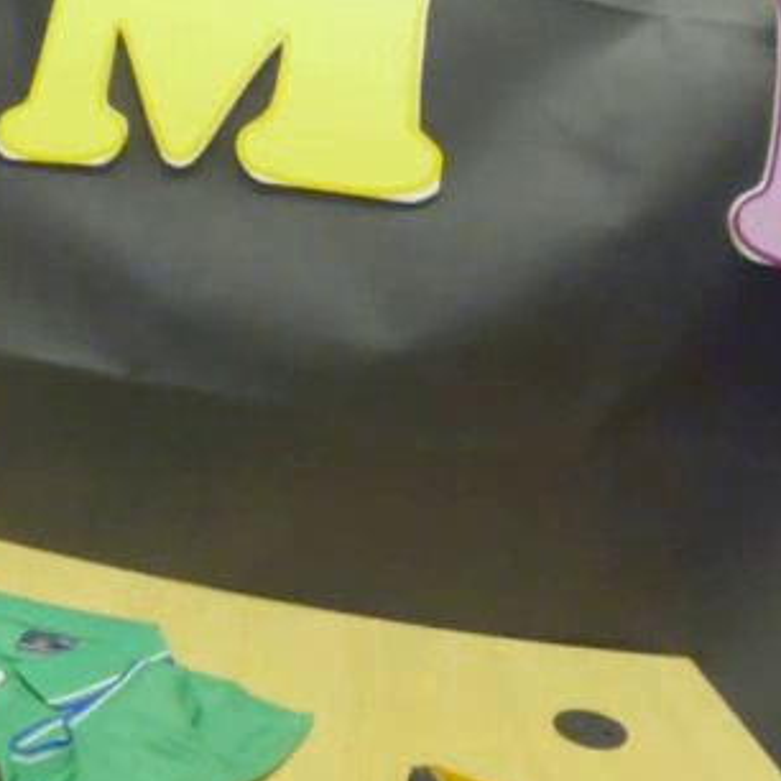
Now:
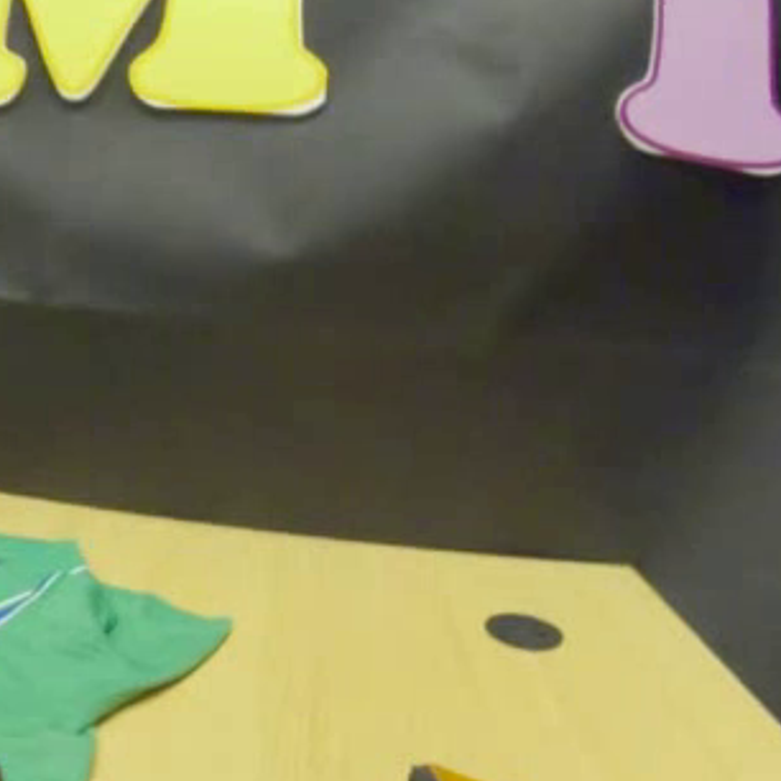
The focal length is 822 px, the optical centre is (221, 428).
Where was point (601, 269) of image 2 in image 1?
[695, 373]
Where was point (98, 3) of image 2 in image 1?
[207, 64]
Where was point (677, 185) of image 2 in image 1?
[779, 291]
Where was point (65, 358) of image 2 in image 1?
[154, 431]
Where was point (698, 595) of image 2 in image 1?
[752, 693]
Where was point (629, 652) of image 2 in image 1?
[687, 751]
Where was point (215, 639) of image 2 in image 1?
[297, 733]
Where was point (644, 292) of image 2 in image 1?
[734, 397]
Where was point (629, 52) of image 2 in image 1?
[746, 154]
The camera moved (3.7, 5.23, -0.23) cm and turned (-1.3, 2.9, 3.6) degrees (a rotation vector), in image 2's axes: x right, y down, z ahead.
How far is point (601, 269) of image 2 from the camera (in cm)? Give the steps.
Match in image 1: (695, 373)
Lens distortion: too large to triangulate
Estimated depth ~ 53.7 cm
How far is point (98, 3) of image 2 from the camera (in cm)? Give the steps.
Match in image 1: (207, 64)
Lens distortion: too large to triangulate
Estimated depth ~ 55.3 cm
